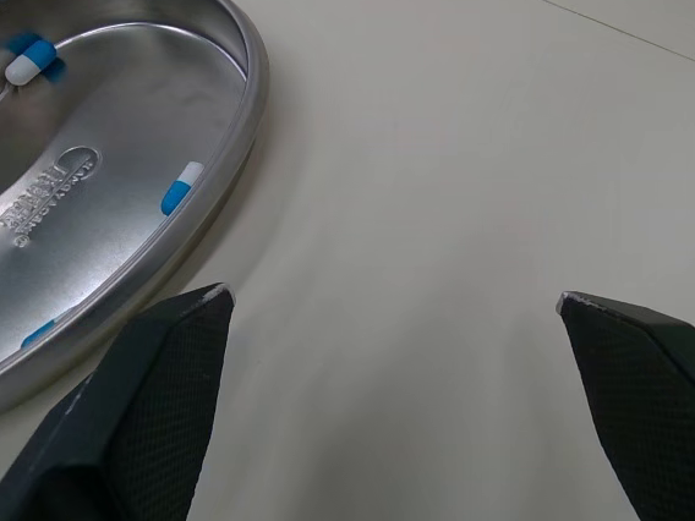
Input: kidney dish visible? Write 1 for yes and 0 for no.
Output: 1
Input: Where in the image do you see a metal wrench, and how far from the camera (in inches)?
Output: I don't see a metal wrench.
